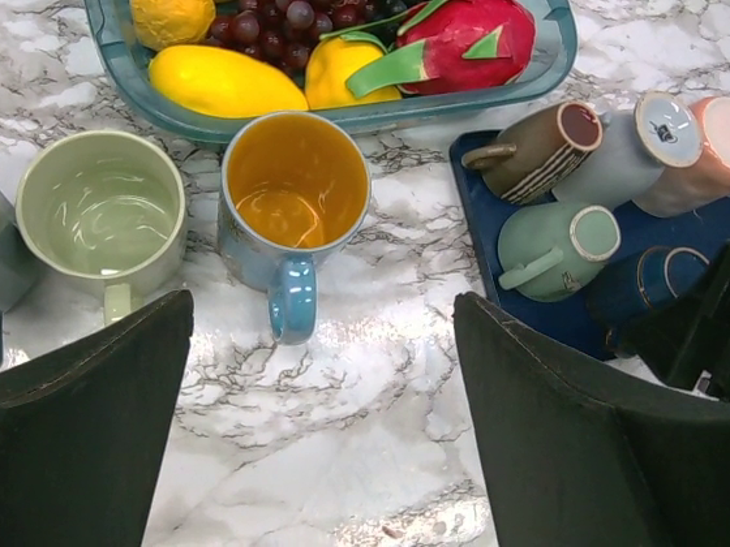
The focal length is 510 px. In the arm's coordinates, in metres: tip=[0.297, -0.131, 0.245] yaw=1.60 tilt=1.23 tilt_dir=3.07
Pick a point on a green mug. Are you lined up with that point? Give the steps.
Green mug: pixel (555, 246)
Where the gripper would land if lowered straight down: (249, 373)
Gap right in the image ≈ 0.218 m
Gap up in the image ≈ 0.092 m
Image right, in the arm's axes = (cos(yaw), sin(yaw)) = (cos(1.60), sin(1.60)) = (-0.029, 1.000)
Image up, in the arm's axes = (-sin(yaw), cos(yaw)) = (-1.000, -0.029)
Move = gap right × image right + gap up × image up = 0.218 × (-0.029, 1.000) + 0.092 × (-1.000, -0.029) = (-0.098, 0.215) m
Goal = tip + move = (0.297, -0.131) + (-0.098, 0.215) = (0.199, 0.084) m
Length of the move = √((-0.098)² + 0.215²) = 0.236 m
Lined up (within 0.02 m)? 0.236 ≥ 0.02, so no
